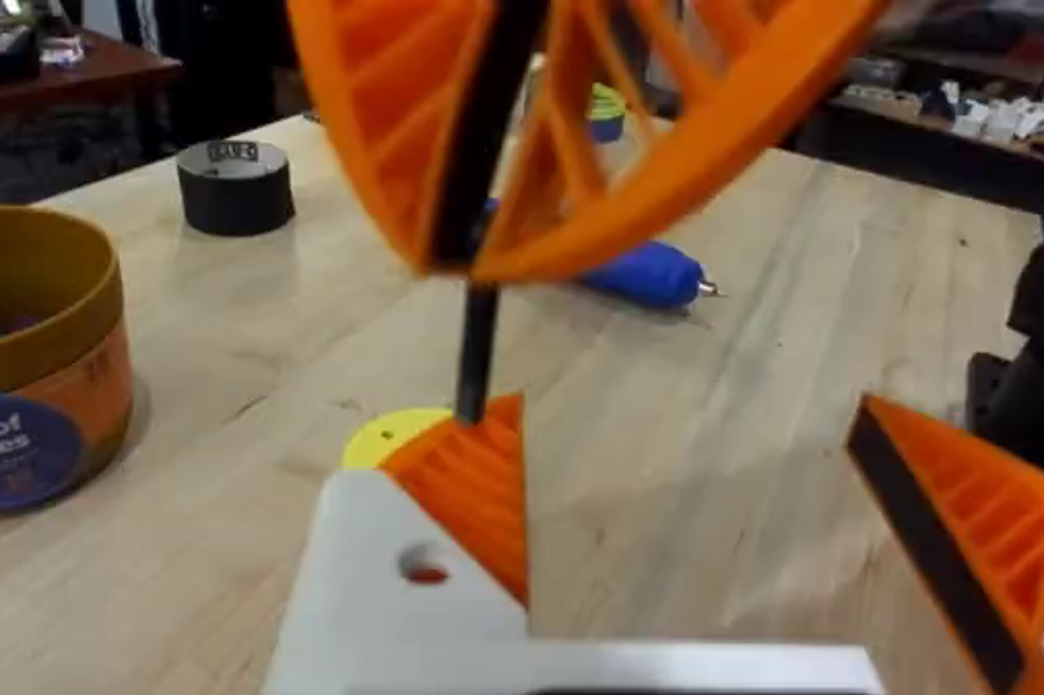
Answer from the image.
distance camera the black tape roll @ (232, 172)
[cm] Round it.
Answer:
Roughly 59 centimetres.
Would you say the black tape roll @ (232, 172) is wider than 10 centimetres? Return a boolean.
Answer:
False
